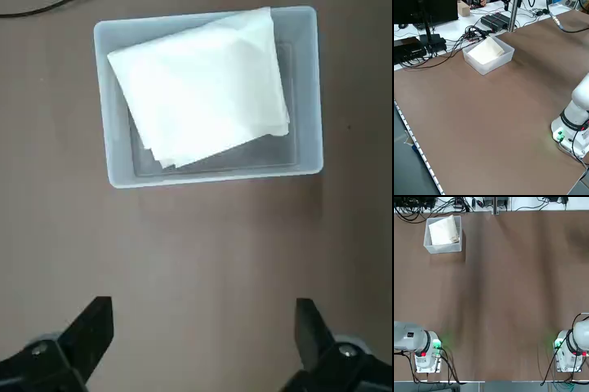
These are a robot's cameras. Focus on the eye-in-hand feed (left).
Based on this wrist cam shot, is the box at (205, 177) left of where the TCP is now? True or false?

true

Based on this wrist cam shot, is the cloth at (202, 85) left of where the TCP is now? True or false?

true

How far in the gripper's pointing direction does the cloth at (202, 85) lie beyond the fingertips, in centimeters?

Ignoring sideways offset, the cloth at (202, 85) is ahead of the fingertips along the gripper's axis by 34.6 centimeters.

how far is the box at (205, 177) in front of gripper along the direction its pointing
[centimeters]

Counting only the direction the gripper points, the box at (205, 177) is ahead of the jaw tips by 35.0 centimeters.

